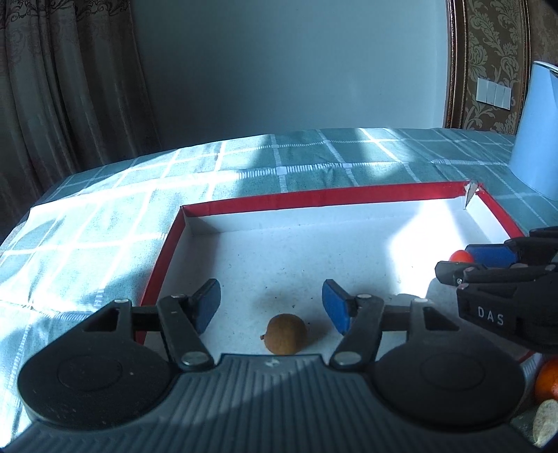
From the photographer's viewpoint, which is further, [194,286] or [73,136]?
[73,136]

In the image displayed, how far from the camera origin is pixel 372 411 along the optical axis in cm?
4.0

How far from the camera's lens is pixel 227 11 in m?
0.729

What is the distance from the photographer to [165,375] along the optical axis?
0.167ft

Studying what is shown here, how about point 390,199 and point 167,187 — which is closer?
point 390,199

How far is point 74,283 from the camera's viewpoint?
20.7 cm

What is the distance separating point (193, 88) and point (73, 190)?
733 millimetres

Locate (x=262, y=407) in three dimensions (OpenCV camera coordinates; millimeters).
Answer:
(-2, 39, 44)

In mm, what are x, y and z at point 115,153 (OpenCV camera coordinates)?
(-629, -272, 892)

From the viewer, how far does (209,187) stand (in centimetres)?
32.8

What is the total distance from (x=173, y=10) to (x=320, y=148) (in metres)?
0.927

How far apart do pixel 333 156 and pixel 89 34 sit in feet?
3.348

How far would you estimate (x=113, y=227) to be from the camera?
278 mm

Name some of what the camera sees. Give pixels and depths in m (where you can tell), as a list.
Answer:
- tomato (461, 257)
- pale fruit (544, 427)
- small brown fruit (286, 334): 0.136 m

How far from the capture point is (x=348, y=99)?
2.849 feet

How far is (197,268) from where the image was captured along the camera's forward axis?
21.6cm

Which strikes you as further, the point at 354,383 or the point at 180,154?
the point at 180,154

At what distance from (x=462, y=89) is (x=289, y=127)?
0.692 meters
